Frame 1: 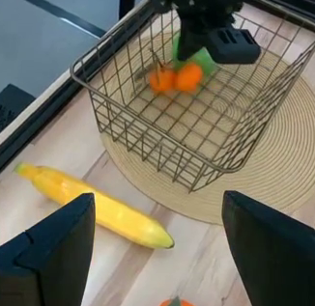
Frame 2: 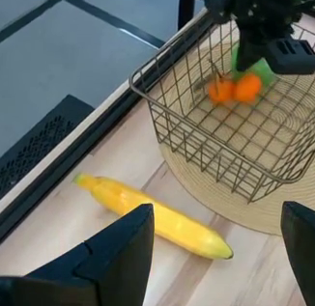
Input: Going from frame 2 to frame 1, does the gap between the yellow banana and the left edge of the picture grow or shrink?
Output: shrink
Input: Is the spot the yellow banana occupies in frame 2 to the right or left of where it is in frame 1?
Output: right
